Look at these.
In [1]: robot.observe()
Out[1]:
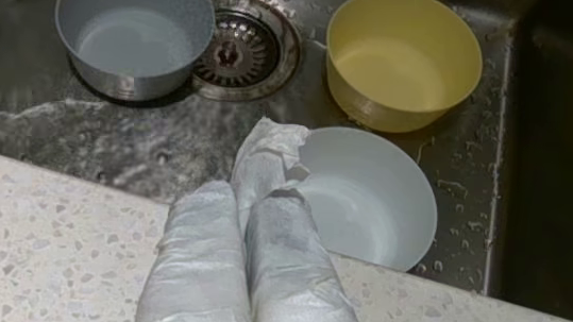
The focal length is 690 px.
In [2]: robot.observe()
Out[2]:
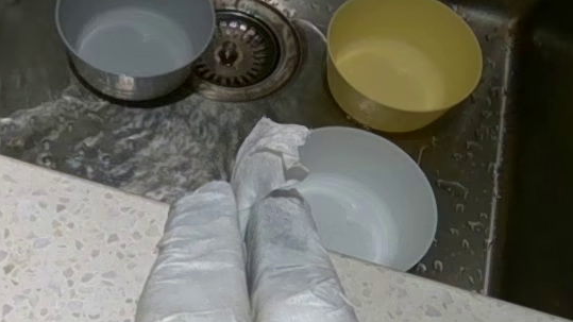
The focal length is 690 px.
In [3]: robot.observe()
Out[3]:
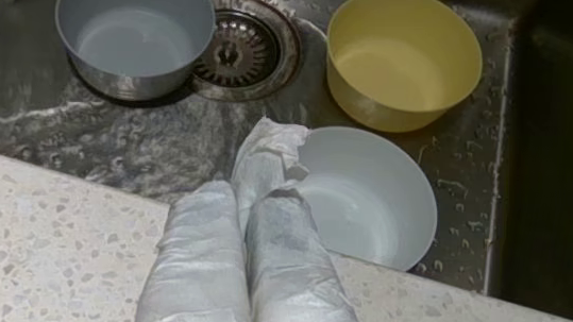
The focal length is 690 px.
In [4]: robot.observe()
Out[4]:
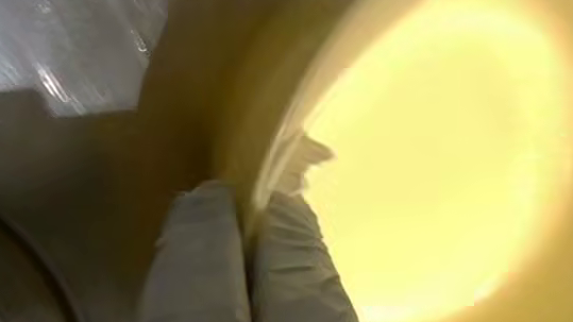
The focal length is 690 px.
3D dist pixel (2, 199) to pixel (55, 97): 0.9 inches
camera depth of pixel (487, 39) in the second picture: 24.9 inches
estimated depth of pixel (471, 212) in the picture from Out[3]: 20.8 inches
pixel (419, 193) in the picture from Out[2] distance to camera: 19.7 inches
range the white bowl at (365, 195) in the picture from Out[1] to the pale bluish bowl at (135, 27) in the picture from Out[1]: 9.1 inches
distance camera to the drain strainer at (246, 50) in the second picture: 22.7 inches
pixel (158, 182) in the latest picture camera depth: 5.9 inches
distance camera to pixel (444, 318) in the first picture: 9.4 inches
